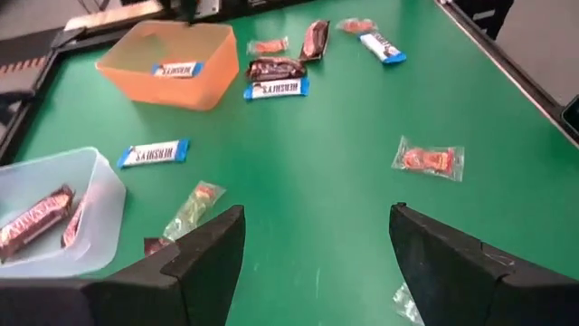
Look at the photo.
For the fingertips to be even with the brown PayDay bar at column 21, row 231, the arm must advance 184 mm.
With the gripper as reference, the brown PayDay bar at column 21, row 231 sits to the left.
